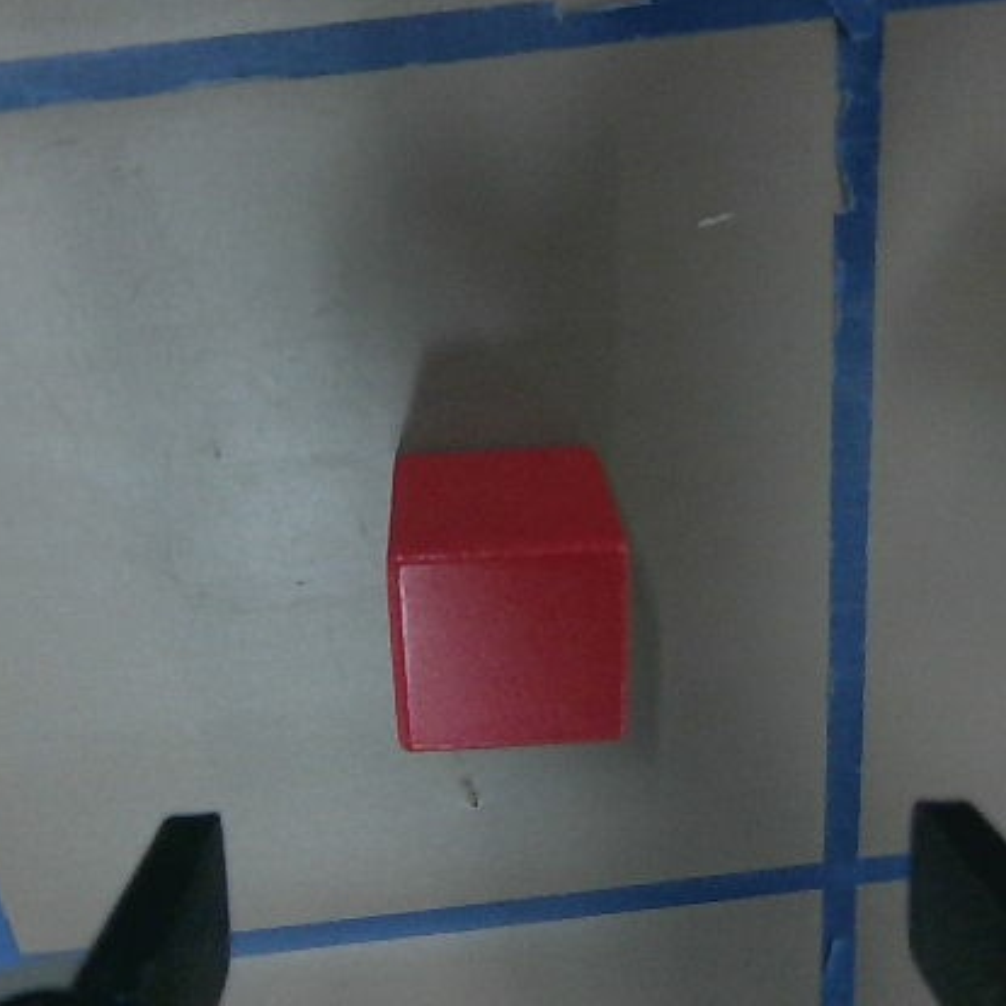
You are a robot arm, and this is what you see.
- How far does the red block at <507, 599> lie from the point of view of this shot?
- approx. 22.1cm
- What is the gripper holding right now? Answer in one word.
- Nothing.
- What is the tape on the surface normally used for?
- Tape like this is normally used for masking or marking out areas on a surface.
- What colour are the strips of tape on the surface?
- The strips of tape are blue.
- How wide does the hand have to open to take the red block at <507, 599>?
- approx. 4.8cm
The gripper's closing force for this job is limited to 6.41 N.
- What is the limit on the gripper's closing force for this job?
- 6.41 N
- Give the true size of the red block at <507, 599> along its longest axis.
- approx. 6.7cm
